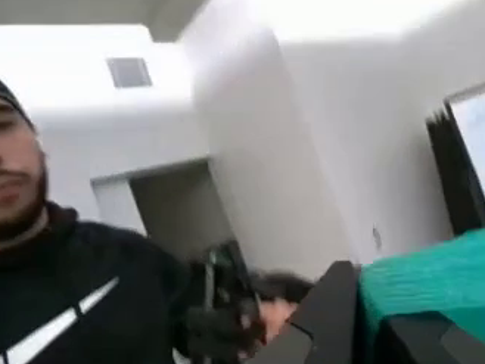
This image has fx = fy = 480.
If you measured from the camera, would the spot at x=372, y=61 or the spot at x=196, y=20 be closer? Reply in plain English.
The spot at x=372, y=61, I think.
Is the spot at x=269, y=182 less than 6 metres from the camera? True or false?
True.
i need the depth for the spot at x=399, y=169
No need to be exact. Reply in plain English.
It's about 3.1 metres away.
